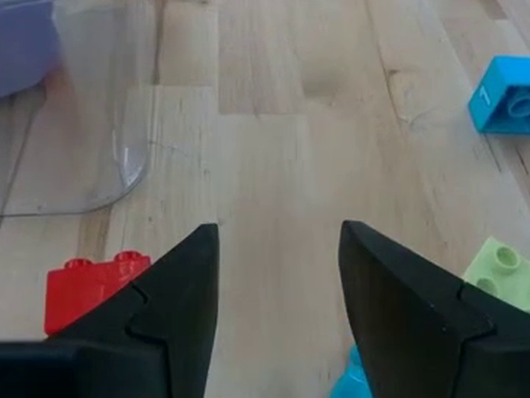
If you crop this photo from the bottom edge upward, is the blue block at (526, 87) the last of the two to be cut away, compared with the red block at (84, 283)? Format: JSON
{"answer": "yes"}

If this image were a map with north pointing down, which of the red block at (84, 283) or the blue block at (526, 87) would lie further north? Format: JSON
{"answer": "the red block"}

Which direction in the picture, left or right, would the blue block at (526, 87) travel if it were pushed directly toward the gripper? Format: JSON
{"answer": "left"}

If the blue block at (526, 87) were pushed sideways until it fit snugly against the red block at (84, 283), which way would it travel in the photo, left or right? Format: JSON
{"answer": "left"}

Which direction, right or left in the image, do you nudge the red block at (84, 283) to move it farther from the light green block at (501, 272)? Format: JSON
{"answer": "left"}

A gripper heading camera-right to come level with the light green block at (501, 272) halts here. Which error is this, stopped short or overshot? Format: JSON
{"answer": "stopped short"}

